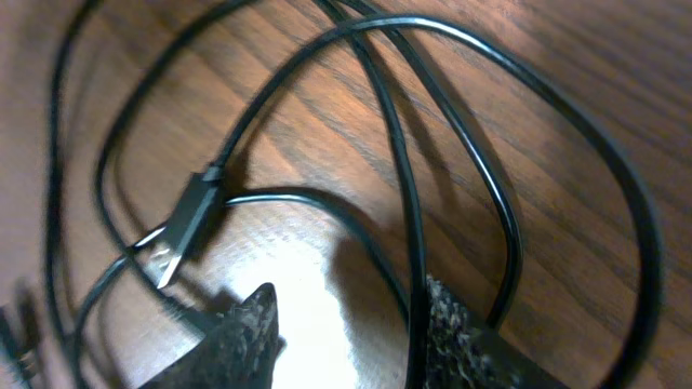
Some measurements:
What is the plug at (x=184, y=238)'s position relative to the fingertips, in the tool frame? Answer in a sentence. The TCP reaches the plug at (x=184, y=238) after a tool-frame translation of 55 millimetres to the left, 6 millimetres up and 32 millimetres forward.
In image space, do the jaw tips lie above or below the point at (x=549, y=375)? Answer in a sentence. The jaw tips appear above the point at (x=549, y=375) in the image.
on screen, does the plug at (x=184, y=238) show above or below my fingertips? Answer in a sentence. The plug at (x=184, y=238) appears above the fingertips in the picture.
